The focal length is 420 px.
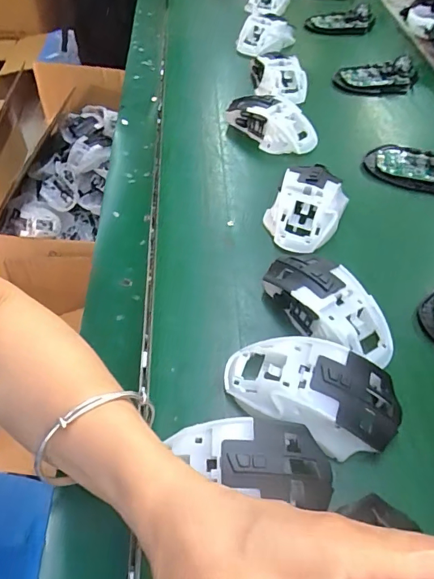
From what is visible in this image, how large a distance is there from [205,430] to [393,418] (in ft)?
0.41

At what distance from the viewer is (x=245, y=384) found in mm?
290

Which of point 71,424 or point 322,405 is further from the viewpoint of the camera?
point 322,405

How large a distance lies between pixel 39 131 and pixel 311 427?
1.93 m

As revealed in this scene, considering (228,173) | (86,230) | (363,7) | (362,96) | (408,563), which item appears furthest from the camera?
(86,230)

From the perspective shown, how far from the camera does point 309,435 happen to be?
10.53 inches

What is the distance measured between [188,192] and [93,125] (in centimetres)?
61.5

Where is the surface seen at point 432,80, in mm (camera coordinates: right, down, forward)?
(319, -309, 625)

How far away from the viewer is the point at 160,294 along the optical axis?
0.37 m

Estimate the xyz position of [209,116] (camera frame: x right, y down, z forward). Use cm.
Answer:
(-0.9, -21.8, 53.3)

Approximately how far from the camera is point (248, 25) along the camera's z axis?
62.4 cm

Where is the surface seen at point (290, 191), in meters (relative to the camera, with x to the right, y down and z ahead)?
(0.068, -0.091, 0.392)

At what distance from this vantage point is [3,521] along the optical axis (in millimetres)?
350

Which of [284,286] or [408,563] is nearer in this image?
[408,563]

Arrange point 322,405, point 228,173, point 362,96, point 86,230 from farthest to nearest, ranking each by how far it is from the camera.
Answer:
point 86,230 > point 362,96 > point 228,173 > point 322,405

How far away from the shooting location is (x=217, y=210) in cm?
42.2

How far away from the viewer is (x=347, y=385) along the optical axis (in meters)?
0.27

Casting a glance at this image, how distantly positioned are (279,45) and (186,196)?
365 millimetres

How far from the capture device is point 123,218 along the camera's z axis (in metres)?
0.42

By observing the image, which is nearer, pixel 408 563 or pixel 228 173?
pixel 408 563

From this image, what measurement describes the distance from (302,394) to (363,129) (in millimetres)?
374

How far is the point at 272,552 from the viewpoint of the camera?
0.15 m

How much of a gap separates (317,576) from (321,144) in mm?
446
